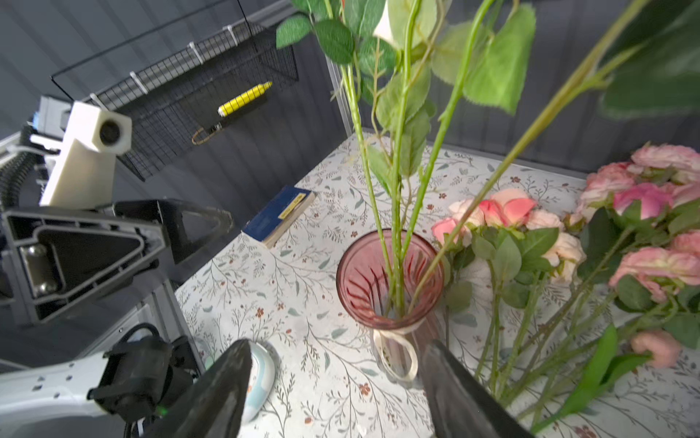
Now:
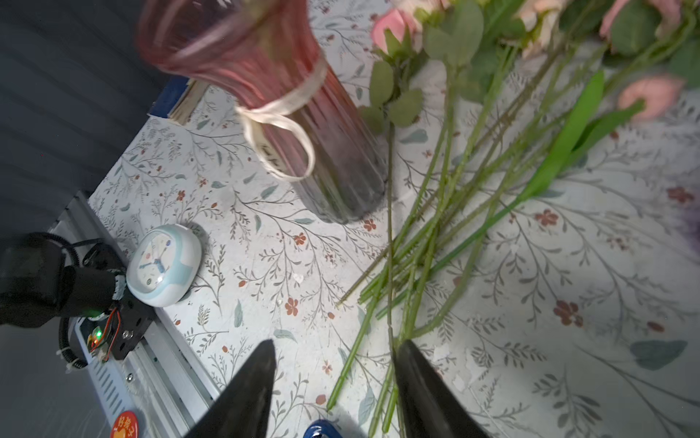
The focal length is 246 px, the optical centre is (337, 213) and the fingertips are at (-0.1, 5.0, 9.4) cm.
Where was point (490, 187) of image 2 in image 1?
[535, 388]
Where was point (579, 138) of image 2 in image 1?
[604, 374]
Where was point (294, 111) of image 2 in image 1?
[408, 333]
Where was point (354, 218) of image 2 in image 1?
[418, 386]
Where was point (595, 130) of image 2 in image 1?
[617, 368]
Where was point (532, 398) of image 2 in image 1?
out of view
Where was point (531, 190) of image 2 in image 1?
[572, 407]
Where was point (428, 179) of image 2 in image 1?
[481, 365]
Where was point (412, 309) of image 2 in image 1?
out of view
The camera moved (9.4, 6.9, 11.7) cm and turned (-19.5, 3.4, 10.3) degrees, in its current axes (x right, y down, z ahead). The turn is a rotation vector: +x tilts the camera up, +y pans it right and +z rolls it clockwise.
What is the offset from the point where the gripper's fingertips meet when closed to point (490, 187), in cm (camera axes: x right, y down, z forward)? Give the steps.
In image 1: (535, 388)
Lens distortion: small, but non-square pixels can throw off triangulation
Depth by eye ≈ 24.9 cm
Right of the camera ≈ 15.6 cm
Down from the camera ≈ -2.5 cm
From the fingertips = (right, down, depth) - fingertips = (15.6, -2.5, 24.9) - (-0.1, 5.0, 9.4) = (15.7, -7.5, 15.5) cm
If I closed now, would that point be between the fingertips? no
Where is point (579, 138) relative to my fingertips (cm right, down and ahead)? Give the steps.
In image 1: (604, 374)
Lens distortion: small, but non-square pixels can throw off triangulation
Depth by eye ≈ 20.4 cm
Right of the camera ≈ 20.2 cm
Down from the camera ≈ -5.8 cm
From the fingertips = (right, down, depth) - fingertips = (20.2, -5.8, 20.4) - (-0.1, 5.0, 9.4) = (20.3, -10.8, 11.0) cm
If I closed now, would that point be between the fingertips? no
